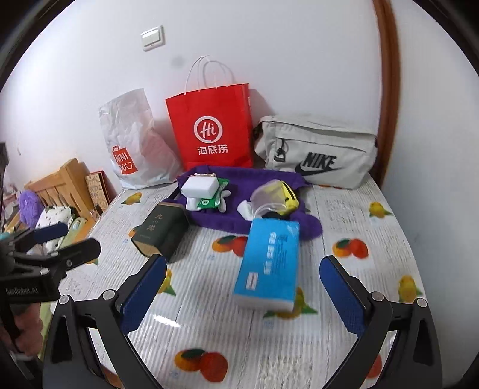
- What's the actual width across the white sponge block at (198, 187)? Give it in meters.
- 0.058 m
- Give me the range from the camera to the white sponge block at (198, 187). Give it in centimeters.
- 42.6 cm
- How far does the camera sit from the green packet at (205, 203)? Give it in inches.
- 16.9 in
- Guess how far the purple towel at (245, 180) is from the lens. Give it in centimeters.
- 53.9 cm
